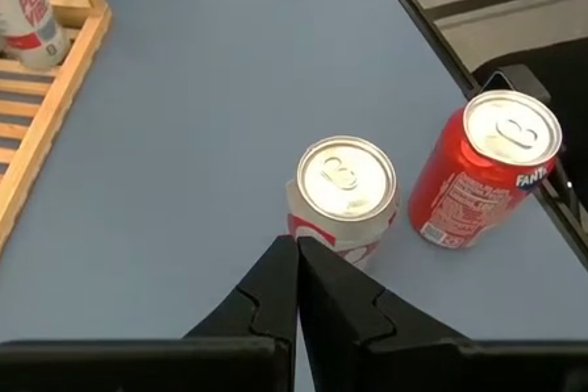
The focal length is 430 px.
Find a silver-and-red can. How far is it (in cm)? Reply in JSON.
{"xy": [492, 158], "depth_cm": 24.3}
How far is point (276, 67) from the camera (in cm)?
43.4
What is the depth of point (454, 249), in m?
0.339
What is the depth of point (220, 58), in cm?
44.2
